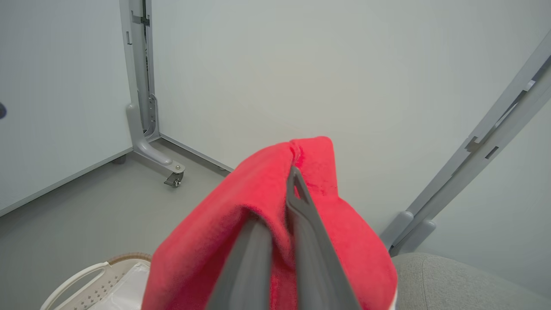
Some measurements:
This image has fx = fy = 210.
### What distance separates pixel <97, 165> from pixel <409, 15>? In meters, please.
0.943

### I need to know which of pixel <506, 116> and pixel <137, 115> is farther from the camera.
pixel <137, 115>

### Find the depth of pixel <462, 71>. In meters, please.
0.434

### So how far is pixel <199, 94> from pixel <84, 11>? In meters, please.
0.338

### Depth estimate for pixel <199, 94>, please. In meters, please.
0.714

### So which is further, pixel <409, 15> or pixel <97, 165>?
pixel <97, 165>

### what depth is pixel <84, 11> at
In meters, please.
0.465

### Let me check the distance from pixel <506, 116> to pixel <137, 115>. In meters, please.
1.008

